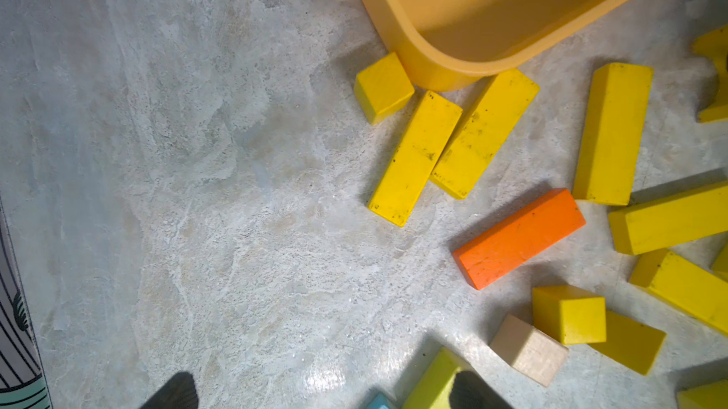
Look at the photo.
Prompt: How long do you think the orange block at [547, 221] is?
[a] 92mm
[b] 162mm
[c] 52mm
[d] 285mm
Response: a

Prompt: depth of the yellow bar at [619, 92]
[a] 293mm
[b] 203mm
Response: b

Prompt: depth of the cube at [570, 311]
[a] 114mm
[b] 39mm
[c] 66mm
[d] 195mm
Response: d

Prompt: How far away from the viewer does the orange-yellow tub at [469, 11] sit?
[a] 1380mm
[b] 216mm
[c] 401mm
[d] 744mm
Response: b

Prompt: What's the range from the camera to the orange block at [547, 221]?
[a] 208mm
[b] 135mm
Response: a

